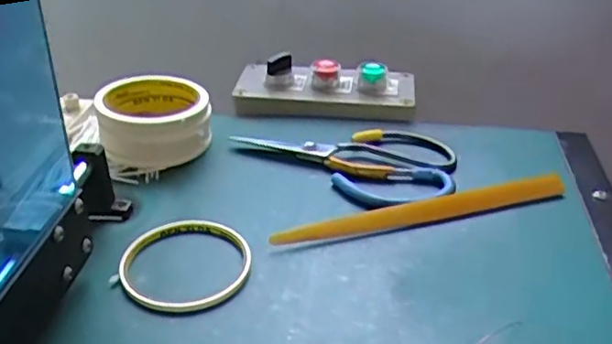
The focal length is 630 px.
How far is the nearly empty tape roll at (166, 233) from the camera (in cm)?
41.4
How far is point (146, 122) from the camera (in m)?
0.517
